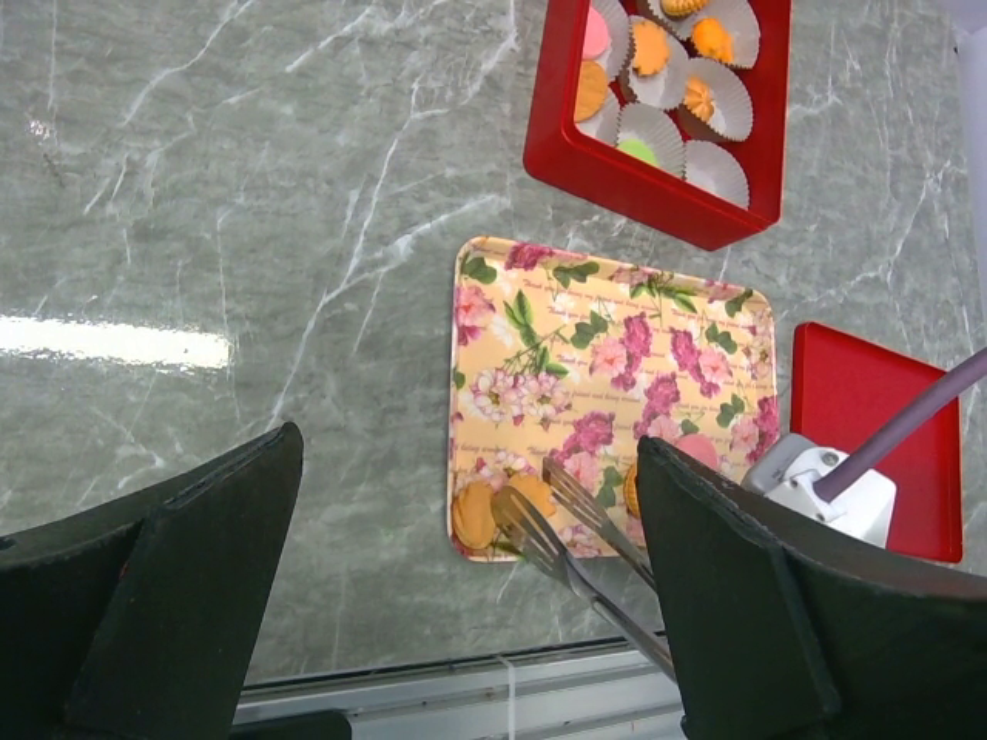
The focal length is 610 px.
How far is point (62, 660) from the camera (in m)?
0.067
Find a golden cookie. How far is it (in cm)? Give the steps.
Location: (591, 93)
Edge pixels: (588, 117), (595, 62)
Size in the image = sqrt((595 - 588)^2 + (117 - 62)^2) = 55 px
Actual size ≈ 4.0 cm
Distance = focal length * actual size / size in the image = 610 * 4.0 / 55 = 44.4 cm
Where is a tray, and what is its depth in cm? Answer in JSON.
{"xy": [583, 353], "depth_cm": 44.3}
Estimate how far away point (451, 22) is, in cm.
43.7
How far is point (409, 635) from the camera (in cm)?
36.8
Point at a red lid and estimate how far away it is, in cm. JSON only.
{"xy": [852, 384], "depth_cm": 57.7}
